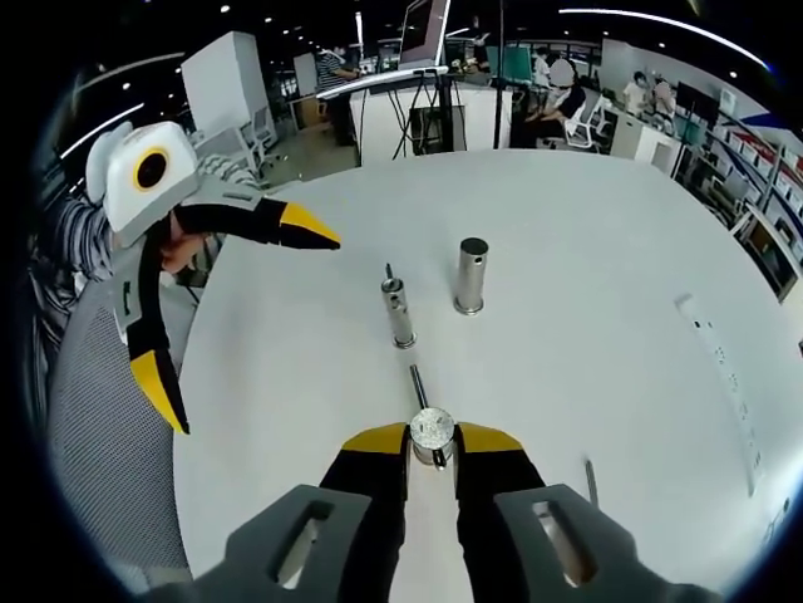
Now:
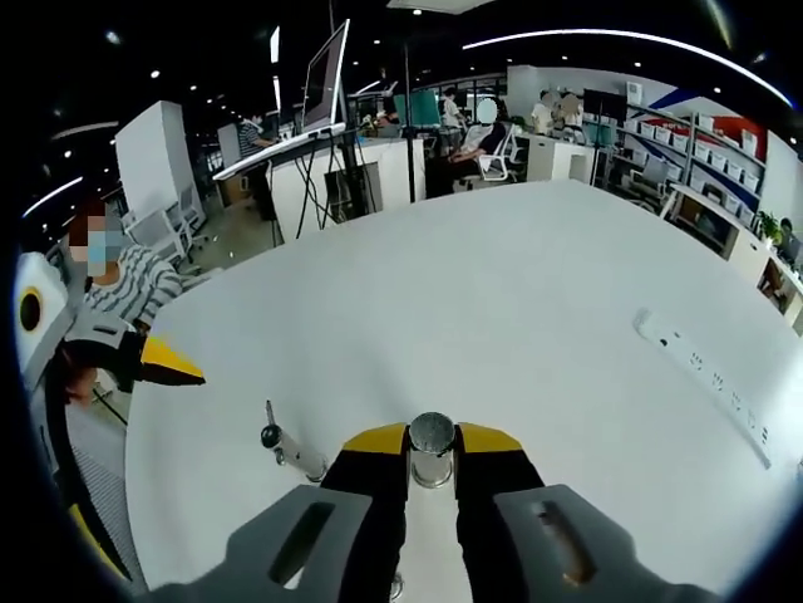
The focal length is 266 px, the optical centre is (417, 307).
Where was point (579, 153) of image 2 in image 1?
[664, 143]
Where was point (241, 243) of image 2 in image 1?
[313, 164]
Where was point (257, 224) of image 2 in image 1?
[332, 148]
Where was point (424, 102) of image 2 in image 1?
[518, 57]
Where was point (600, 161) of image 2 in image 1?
[684, 157]
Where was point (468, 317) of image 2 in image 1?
[546, 251]
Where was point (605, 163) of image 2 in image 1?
[689, 161]
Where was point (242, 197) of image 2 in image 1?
[319, 122]
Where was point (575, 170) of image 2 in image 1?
[658, 158]
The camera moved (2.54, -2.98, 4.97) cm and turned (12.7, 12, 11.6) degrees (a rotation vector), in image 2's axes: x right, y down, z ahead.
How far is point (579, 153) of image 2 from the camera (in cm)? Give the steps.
In image 1: (664, 143)
Lens distortion: too large to triangulate
Depth ~ 252.6 cm
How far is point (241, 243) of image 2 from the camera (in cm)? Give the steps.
In image 1: (313, 164)
Lens distortion: too large to triangulate
Depth ~ 231.0 cm
